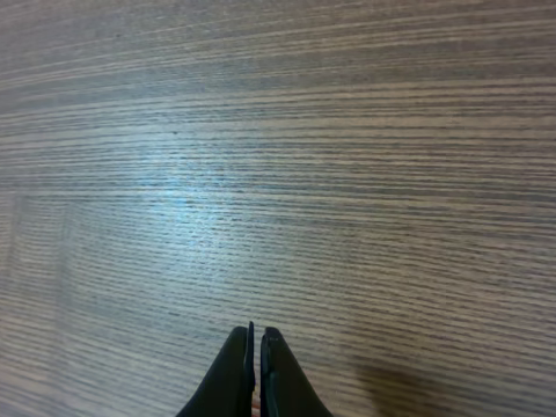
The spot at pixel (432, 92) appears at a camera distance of 13.3 centimeters.
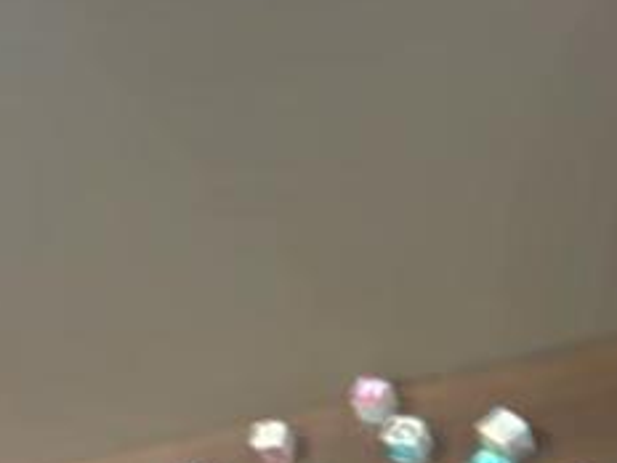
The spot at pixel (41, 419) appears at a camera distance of 90.9 centimeters.
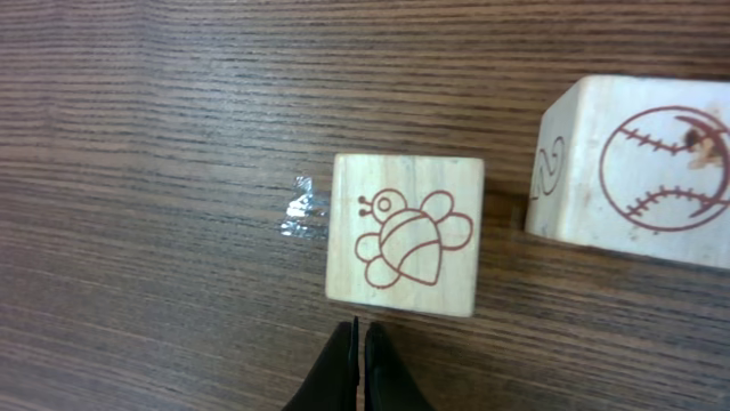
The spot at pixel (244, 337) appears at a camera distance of 11.4 centimeters.
